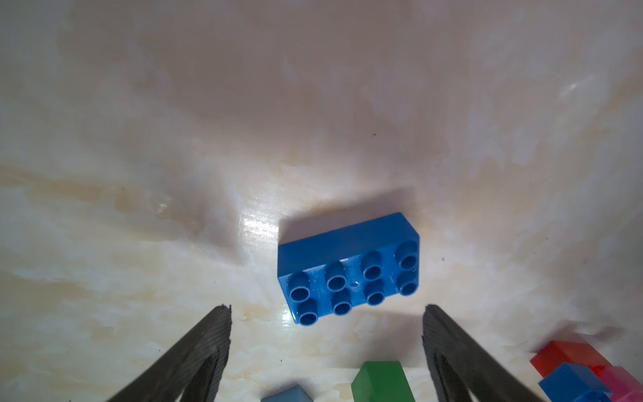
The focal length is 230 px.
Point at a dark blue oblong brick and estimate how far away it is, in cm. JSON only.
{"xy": [348, 268], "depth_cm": 9.9}
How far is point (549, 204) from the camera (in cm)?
12.9
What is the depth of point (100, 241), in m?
0.09
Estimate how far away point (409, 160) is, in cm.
10.1
